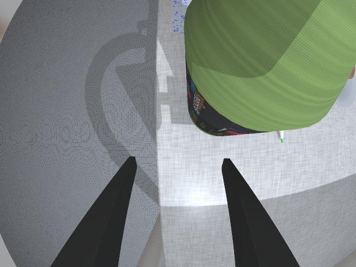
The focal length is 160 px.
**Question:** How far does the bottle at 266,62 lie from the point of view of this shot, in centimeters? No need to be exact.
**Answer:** 3 cm

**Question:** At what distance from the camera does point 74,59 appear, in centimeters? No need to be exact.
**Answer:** 118 cm

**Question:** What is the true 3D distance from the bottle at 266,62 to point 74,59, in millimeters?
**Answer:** 1708 mm

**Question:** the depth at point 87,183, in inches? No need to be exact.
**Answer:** 44 in

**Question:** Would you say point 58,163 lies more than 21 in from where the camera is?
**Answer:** yes

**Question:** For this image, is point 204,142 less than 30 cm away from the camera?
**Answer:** yes

